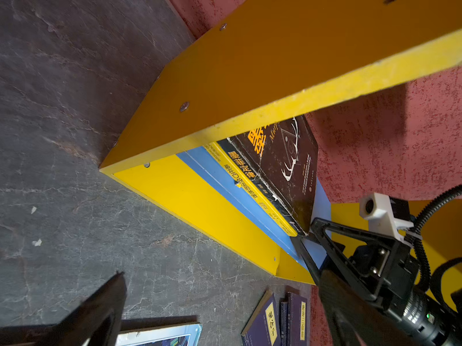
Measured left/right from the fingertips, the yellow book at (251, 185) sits 3 cm right.
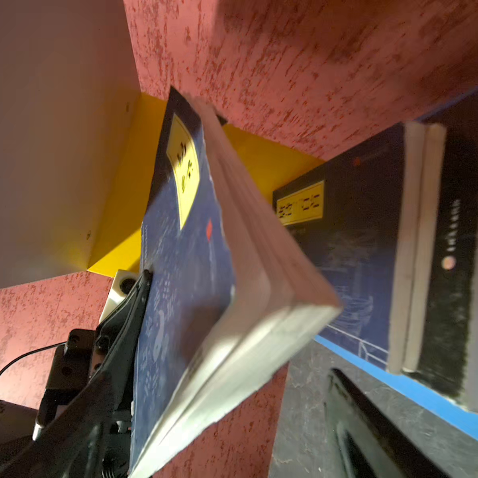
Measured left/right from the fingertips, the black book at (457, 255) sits 12 cm right.
